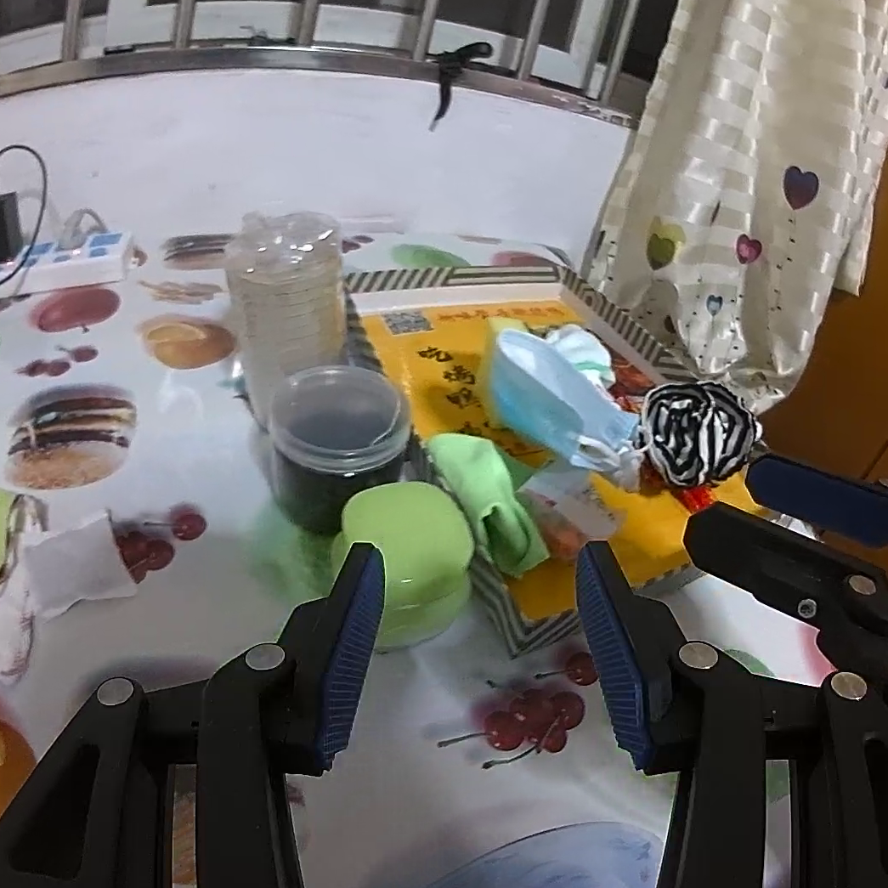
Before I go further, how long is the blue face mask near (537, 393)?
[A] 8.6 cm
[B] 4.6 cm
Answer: [A]
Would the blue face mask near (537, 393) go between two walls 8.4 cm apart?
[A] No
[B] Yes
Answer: [B]
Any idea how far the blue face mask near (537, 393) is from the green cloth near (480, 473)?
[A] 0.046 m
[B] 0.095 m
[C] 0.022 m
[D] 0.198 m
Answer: [A]
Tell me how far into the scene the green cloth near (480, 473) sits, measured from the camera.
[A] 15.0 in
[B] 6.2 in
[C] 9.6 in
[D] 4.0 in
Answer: [C]
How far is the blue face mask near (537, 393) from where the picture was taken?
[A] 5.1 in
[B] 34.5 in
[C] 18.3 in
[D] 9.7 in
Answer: [D]
